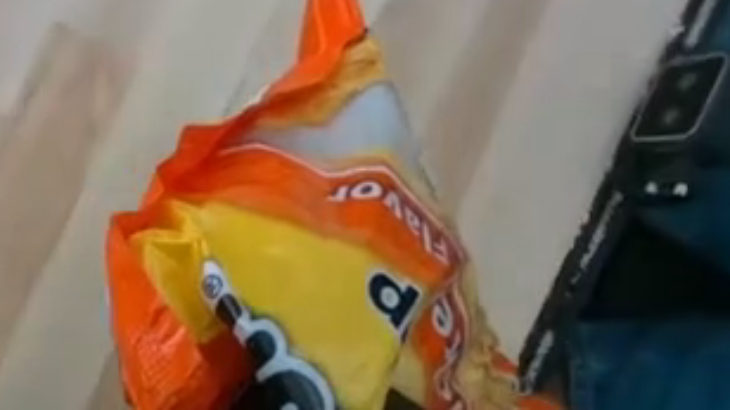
Estimate how far the orange noodle packet at (309, 302) lies from the spot at (223, 95) in the physical scene. Report lengths in centimeters. -> 27.9
By how much does the camera's distance to the spot at (617, 264) exceed its distance to the spot at (223, 95)? Report lengths in centimeters. -> 6.0
ok so the orange noodle packet at (309, 302) and the spot at (325, 43), which one is further away from the camera in this shot -> spot at (325, 43)
Work out which of the spot at (95, 280) and the spot at (271, 205) is closer to the camera. -> spot at (271, 205)
30 cm — is the spot at (681, 257) closer than that to the camera? (Y/N) -> N
